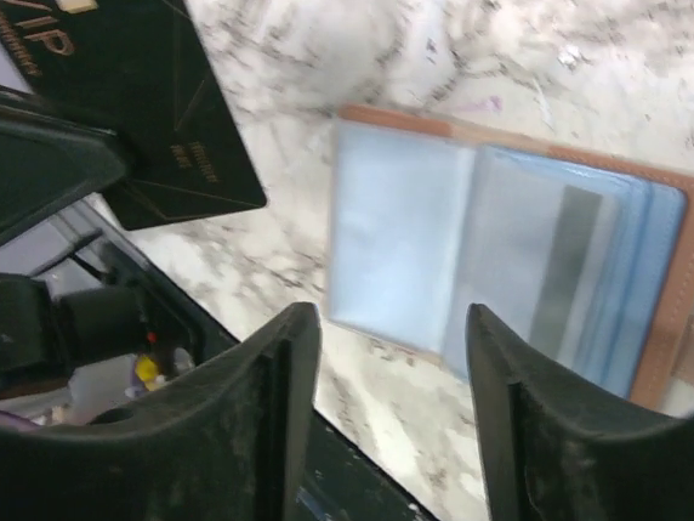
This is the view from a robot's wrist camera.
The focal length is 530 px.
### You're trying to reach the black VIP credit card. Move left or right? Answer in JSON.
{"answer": "left"}

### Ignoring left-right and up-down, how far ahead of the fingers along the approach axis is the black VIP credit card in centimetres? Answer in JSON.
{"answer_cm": 5.5}

